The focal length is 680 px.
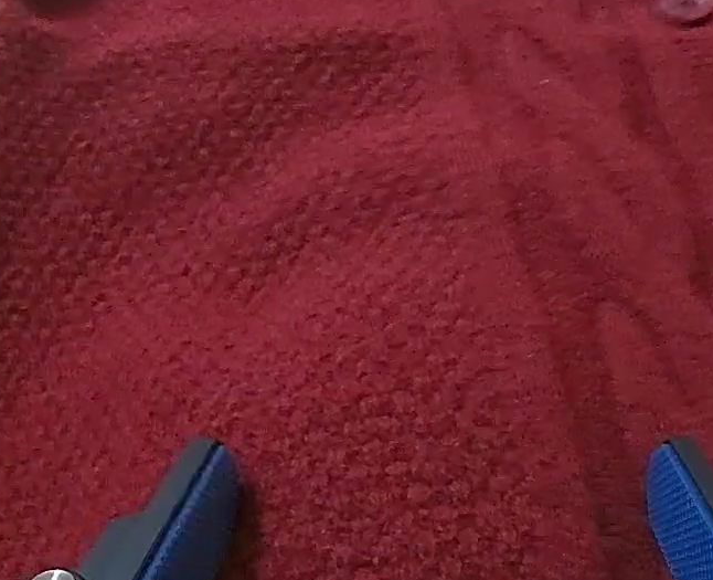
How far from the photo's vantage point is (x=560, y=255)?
0.149 m

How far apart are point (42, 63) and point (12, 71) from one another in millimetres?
11

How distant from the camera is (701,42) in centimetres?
20.6

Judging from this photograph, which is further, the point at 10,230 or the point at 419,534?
the point at 10,230

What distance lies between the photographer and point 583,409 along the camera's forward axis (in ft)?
0.416

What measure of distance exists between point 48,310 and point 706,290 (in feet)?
0.528

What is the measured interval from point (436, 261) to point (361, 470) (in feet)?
0.170

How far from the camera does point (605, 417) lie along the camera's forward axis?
0.126 m

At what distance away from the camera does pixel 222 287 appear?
0.161m

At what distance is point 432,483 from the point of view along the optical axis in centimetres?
11.8

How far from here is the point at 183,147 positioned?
7.43 inches

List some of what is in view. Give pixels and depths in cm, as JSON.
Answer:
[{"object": "dark red knitted cardigan", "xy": [444, 182], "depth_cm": 16.7}]

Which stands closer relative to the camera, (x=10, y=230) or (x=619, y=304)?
(x=619, y=304)

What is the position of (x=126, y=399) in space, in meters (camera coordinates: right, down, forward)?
(-0.052, 0.024, 0.145)

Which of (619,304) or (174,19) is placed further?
(174,19)

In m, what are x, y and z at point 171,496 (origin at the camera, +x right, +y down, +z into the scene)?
(-0.029, 0.031, 0.098)

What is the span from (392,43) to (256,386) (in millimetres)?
130

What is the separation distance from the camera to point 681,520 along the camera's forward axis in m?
0.092
